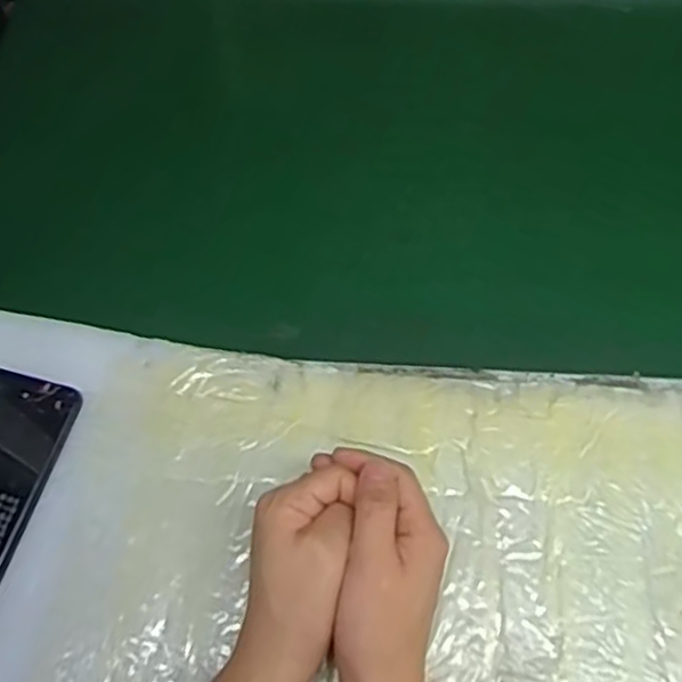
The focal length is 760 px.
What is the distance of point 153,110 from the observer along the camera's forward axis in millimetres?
671

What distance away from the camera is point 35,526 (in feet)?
1.730

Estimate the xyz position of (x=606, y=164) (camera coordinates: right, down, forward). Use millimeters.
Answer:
(268, -180, 742)

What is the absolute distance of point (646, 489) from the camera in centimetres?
51.2

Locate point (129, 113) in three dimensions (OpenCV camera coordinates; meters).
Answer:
(-0.191, -0.208, 0.666)

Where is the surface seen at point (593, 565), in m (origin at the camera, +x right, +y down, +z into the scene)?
(0.157, 0.134, 0.498)

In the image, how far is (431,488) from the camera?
1.708 ft

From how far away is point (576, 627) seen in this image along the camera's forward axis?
486 millimetres

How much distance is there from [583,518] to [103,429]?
0.326 metres

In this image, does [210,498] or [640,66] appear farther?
[640,66]

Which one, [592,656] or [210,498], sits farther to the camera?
[210,498]

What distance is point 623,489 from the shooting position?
512 millimetres

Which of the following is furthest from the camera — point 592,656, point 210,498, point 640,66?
point 640,66

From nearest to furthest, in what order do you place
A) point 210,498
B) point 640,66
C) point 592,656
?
point 592,656 < point 210,498 < point 640,66

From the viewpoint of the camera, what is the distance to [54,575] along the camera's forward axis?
1.700 feet

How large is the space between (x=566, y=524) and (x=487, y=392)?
3.76 inches

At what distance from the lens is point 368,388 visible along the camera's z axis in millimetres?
551

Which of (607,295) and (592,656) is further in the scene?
(607,295)

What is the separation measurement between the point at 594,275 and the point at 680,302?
8.4 centimetres

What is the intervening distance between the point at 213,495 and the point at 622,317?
0.455 meters

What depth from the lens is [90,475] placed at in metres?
0.539

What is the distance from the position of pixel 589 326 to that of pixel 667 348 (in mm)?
76

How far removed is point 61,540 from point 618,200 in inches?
22.76
